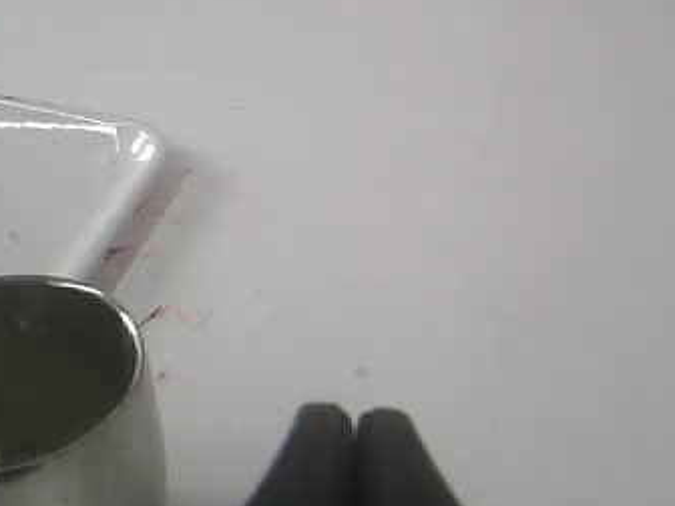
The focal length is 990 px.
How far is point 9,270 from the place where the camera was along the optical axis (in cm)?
39.6

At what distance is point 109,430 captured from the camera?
24.3cm

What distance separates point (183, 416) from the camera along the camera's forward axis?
0.336m

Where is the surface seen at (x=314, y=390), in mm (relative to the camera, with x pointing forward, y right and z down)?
(109, -3, 15)

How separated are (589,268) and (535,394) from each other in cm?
8.1

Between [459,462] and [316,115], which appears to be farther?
[316,115]

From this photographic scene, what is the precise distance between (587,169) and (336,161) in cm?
12.0

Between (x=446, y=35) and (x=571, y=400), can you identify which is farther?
(x=446, y=35)

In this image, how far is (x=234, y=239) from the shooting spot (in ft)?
1.366

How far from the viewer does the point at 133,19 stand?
58.7cm

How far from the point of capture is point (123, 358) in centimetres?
28.0

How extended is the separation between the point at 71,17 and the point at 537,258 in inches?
12.90

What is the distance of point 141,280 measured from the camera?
0.393 metres

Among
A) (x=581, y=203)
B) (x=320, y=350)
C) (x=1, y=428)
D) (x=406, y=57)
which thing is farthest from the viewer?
(x=406, y=57)

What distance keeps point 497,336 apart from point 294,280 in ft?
0.273

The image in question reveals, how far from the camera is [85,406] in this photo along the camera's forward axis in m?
0.303

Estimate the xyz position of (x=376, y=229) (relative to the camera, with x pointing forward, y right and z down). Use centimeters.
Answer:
(42.5, 1.7, -1.0)

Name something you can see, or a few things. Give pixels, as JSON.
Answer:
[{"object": "cup", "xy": [7, 460]}]
